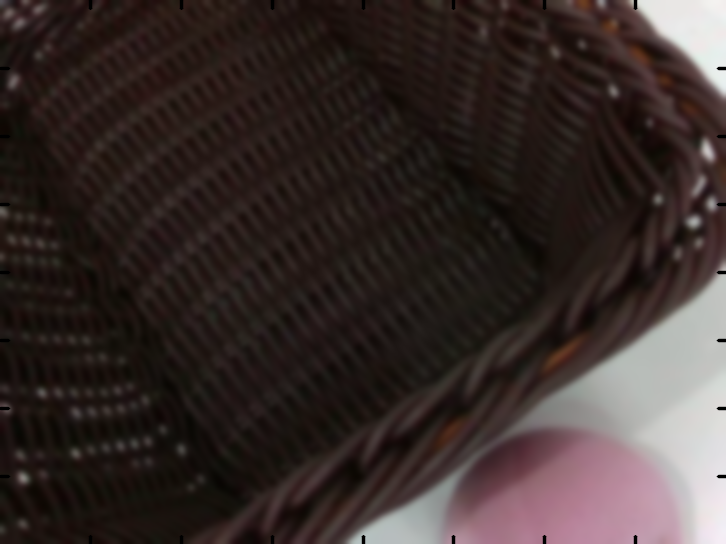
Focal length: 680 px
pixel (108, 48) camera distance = 30.7 centimeters
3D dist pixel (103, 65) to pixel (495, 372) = 25.0 centimeters
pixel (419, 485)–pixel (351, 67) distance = 20.3 centimeters
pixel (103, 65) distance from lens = 30.5 centimeters
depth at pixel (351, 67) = 28.7 centimeters
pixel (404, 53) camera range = 25.1 centimeters
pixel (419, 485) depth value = 12.9 centimeters
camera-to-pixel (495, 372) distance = 13.2 centimeters
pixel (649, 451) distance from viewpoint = 22.2 centimeters
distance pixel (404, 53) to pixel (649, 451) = 16.0 centimeters
